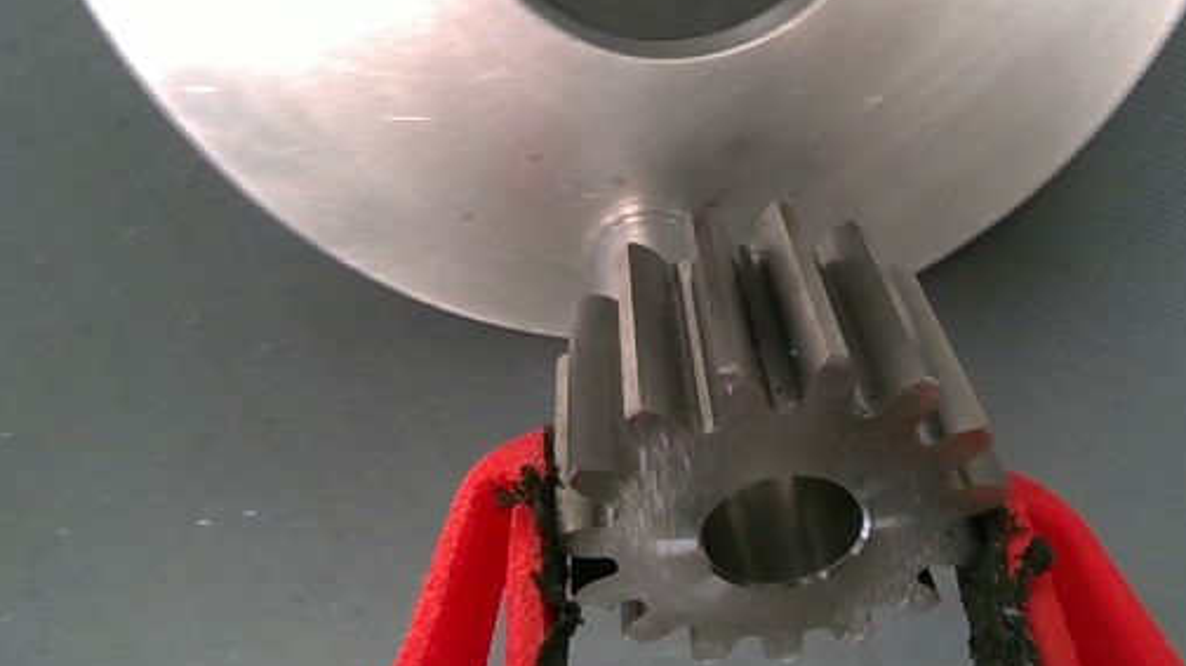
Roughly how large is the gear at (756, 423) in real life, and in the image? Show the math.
Actual size ~ 4.2 cm
Endpoints: (694, 218), (818, 626)
Size in the image = sqrt((818 - 694)**2 + (626 - 218)**2) = 426 px
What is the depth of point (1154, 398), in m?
0.159
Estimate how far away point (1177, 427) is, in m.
0.163
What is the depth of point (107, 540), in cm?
15.3
